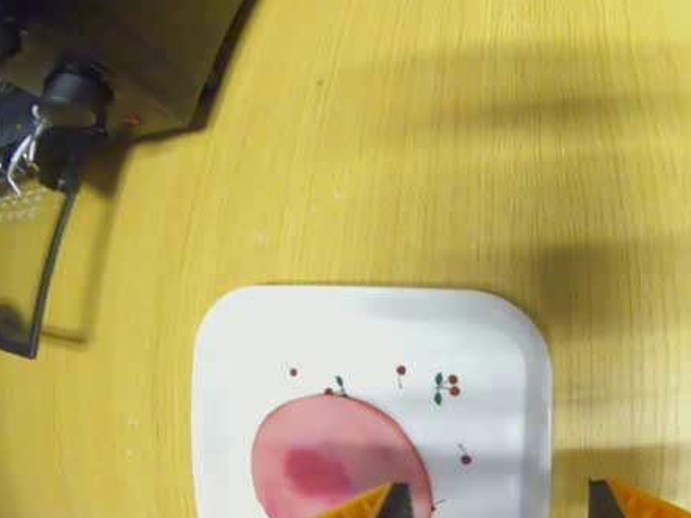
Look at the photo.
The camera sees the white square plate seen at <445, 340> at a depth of 196 mm.
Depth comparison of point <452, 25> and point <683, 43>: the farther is point <452, 25>.
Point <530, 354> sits 178 mm from the camera.
